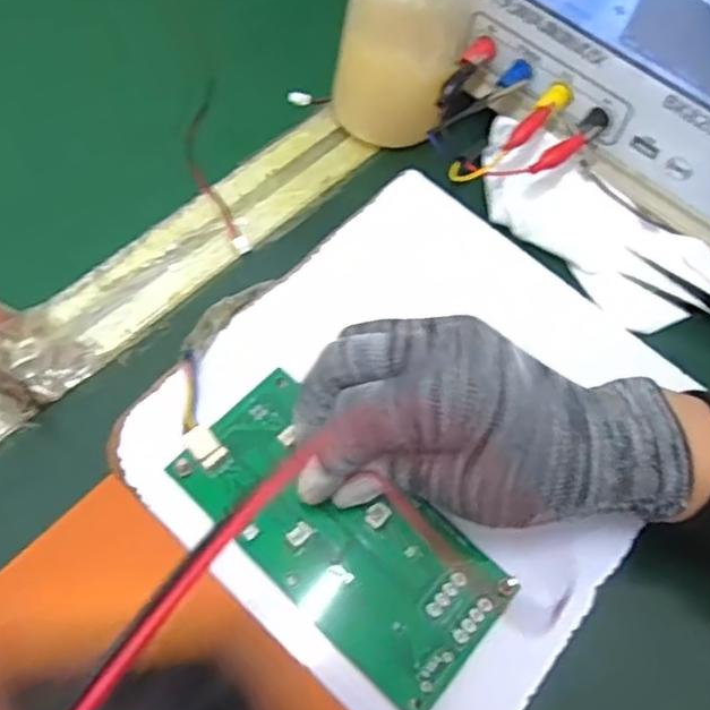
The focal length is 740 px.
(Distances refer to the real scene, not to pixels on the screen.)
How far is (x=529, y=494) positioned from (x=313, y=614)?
0.308 ft

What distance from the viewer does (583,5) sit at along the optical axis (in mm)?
353

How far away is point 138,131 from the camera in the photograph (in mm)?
544

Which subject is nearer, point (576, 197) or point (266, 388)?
point (266, 388)

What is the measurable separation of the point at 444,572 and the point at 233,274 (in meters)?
0.174

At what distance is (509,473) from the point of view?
0.861 ft

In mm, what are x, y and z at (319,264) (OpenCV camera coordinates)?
(-17, -45, 363)

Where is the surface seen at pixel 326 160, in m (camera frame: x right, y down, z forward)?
(-0.016, -0.109, 0.410)

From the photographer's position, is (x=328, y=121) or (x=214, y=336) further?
(x=328, y=121)

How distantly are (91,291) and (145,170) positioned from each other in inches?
8.70

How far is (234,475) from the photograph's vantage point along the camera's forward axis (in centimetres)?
30.7

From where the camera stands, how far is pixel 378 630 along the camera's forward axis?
0.287m

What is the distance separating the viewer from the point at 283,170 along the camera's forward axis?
40.5 cm

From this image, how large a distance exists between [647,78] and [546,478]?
214mm

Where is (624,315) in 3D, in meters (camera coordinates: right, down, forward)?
(0.138, -0.020, 0.378)

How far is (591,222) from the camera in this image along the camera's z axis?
1.274 ft

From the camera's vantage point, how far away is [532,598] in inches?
11.68

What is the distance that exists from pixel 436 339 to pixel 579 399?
2.37 inches

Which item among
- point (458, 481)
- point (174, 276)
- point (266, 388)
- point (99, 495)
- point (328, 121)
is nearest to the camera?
point (458, 481)

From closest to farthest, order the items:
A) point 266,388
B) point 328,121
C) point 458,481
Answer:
point 458,481
point 266,388
point 328,121

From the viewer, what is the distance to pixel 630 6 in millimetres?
339

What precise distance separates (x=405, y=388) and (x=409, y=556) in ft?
0.258

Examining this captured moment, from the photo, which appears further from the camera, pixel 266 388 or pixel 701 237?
pixel 701 237
